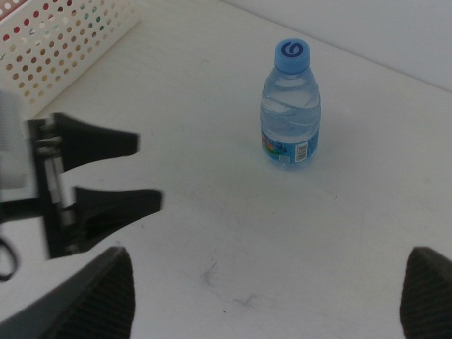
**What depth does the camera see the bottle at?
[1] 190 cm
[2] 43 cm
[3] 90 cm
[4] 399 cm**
[2]

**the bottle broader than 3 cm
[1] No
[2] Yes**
[2]

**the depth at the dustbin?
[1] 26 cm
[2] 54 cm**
[2]

